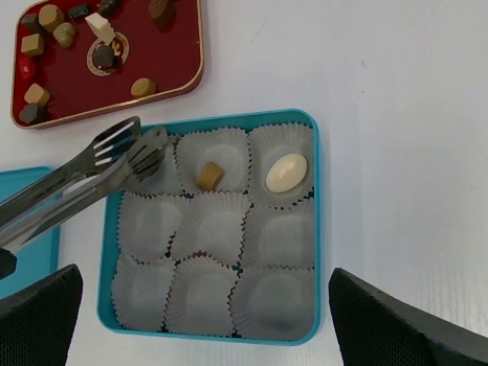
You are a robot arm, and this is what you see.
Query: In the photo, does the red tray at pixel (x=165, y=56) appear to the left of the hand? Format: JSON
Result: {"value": true}
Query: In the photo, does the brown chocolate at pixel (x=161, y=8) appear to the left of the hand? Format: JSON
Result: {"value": true}
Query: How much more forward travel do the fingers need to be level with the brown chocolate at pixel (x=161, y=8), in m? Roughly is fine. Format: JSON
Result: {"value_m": 0.38}
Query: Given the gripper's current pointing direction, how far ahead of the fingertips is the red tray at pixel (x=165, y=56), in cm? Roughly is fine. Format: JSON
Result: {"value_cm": 34}
